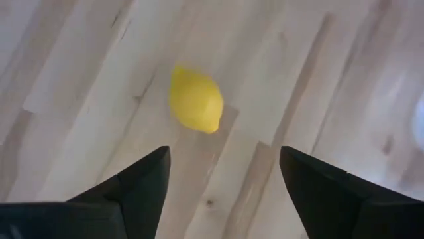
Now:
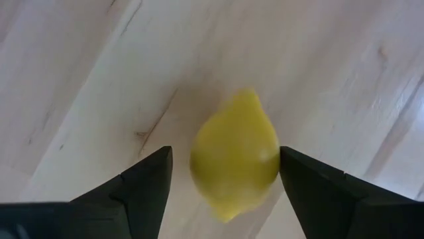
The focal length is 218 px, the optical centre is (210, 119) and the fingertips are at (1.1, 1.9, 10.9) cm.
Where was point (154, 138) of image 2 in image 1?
[144, 101]
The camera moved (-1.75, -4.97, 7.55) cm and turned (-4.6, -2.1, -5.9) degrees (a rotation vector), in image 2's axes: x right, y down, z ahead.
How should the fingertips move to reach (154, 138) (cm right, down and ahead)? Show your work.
Match in image 1: (144, 101)
Lens distortion: small
Without the rotation = (144, 101) rotated by (4.6, 2.1, 5.9) degrees = (155, 77)
Disparity in y = 77 - 138 = -61 px
Pixels from centre = 77 - 119 = -42 px
Depth = (focal length * move down - pixels from centre * move ahead) / disparity = (218 * (-4.97) - (-42) * 7.55) / (-61) = (-1083.46 - (-317.1)) / (-61) = -766.36 / (-61) = 12.6 cm
Right of the camera = (x - centre x) * depth / focal length = (154 - 210) * 12.6 / 218 = -3.2 cm
Down from the camera = (y - centre y) * depth / focal length = (138 - 119) * 12.6 / 218 = 1.1 cm
Offset = (right, down, depth) - fingertips = (-3.2, 1.1, 12.6) - (1.1, 1.9, 10.9) = (-4.3, -0.8, 1.7) cm
Between the fingers? no
